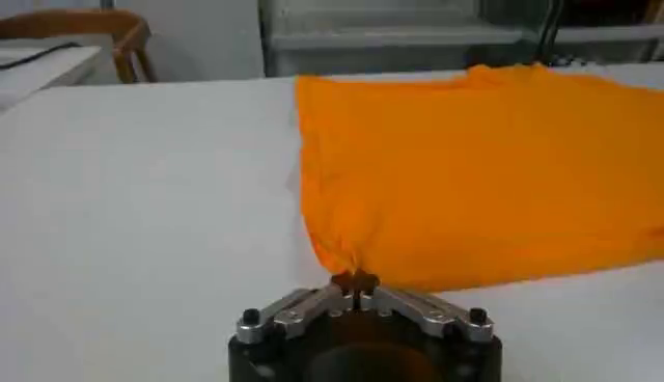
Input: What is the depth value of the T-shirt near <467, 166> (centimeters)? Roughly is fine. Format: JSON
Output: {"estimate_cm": 36}
